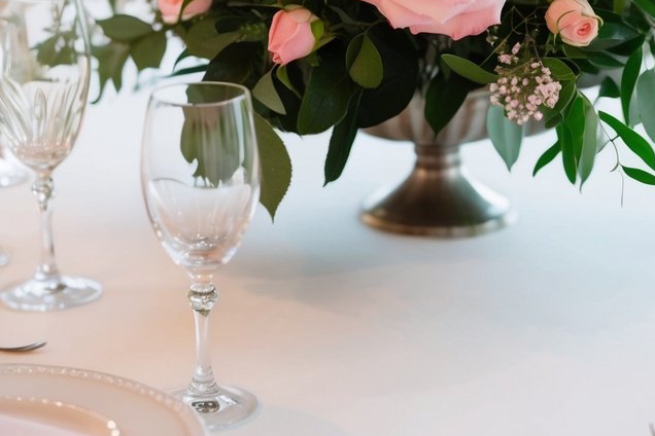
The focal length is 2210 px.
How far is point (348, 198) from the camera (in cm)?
159.6
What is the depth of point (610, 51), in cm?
143.4
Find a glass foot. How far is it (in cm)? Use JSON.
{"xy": [220, 405], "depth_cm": 127.3}
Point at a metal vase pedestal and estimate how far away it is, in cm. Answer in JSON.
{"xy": [439, 178], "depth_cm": 155.1}
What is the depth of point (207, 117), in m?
1.217
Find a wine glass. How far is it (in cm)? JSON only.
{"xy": [202, 209], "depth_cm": 123.2}
